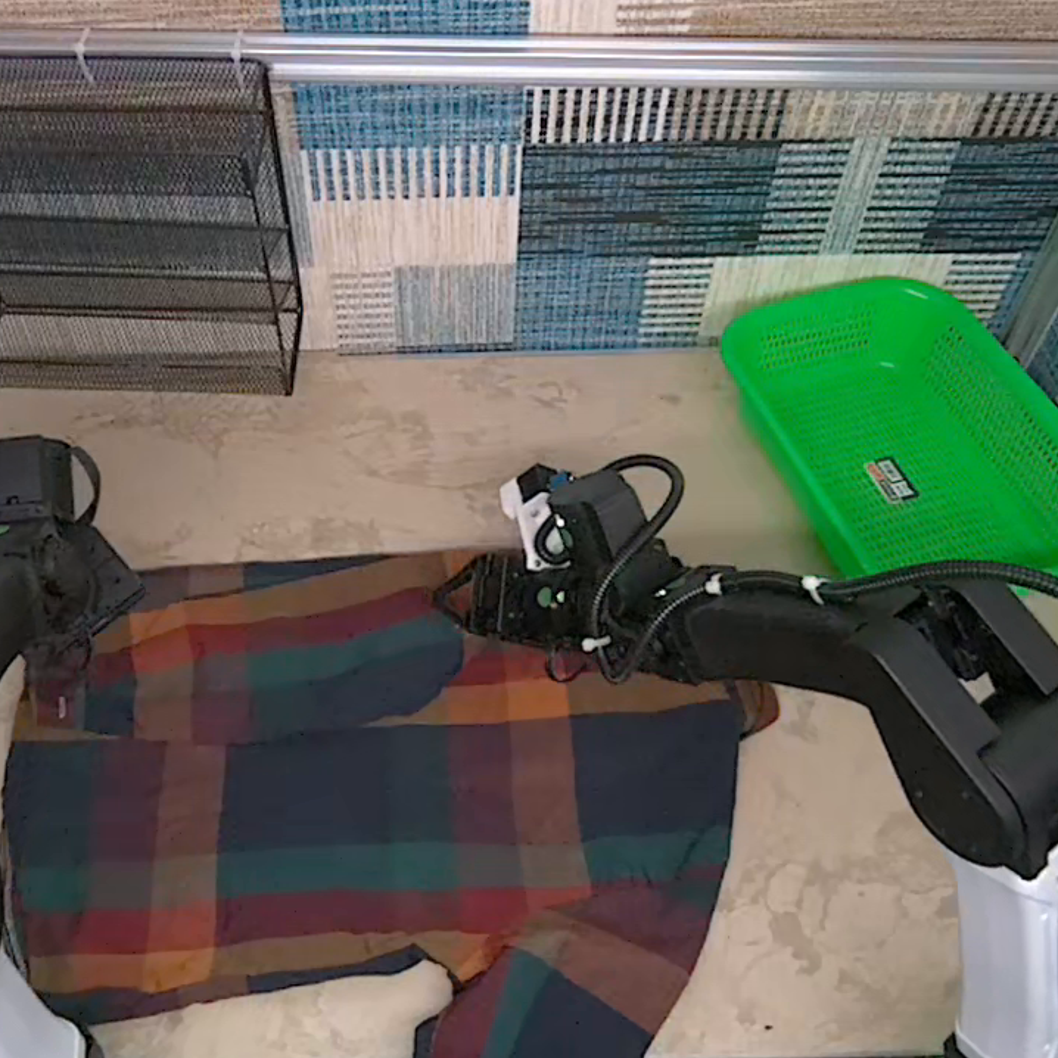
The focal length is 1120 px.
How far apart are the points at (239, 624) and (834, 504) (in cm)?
54.2
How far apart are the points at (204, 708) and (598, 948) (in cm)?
37.1
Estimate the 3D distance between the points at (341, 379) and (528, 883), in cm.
58.6
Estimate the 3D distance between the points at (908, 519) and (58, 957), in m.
0.846
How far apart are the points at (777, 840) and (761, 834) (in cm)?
1.4
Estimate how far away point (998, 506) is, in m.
1.100
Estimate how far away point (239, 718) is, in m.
0.963
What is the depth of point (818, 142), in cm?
108.1
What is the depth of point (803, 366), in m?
1.192
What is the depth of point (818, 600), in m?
0.638
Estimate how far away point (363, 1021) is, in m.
0.810
